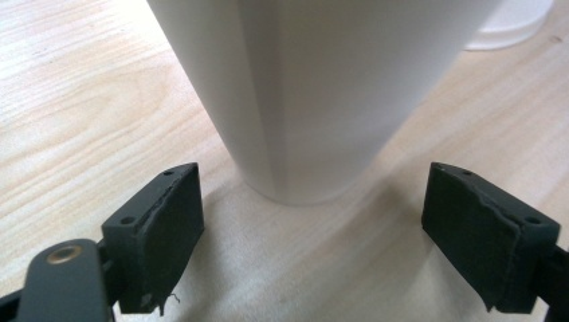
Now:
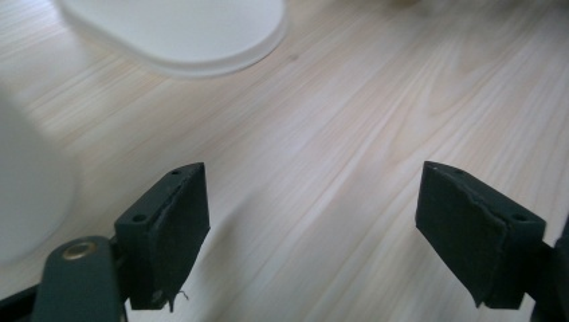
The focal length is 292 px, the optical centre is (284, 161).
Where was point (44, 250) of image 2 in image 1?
[343, 198]
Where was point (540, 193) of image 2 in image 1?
out of view
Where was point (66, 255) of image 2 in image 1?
on the gripper
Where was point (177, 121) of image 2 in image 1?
[443, 89]
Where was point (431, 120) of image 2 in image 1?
out of view
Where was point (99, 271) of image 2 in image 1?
on the gripper
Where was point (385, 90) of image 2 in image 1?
out of view
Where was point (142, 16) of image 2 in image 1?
out of view
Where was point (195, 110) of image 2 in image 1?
[459, 81]
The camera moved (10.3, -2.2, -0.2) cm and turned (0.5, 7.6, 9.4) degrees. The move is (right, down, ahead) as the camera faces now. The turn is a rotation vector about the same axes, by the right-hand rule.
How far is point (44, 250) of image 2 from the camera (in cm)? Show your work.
Same point in image 1: (343, 198)
Lens distortion: small
Corrected for the turn = (343, 198) rotated by (-0.5, -7.6, -9.4) degrees = (309, 193)
Parallax in x = 309 - 44 = 265 px
Pixels from centre = 309 - 284 = 25 px
Depth = (focal length * move right - pixels from centre * move ahead) / parallax = (292 * 10.3 - 25 * (-0.2)) / 265 = (3007.6 - (-5)) / 265 = 3012.6 / 265 = 11.4 cm
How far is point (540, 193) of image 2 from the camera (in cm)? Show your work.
Same point in image 1: out of view, so can't triangulate
Depth by eye: about 13.2 cm
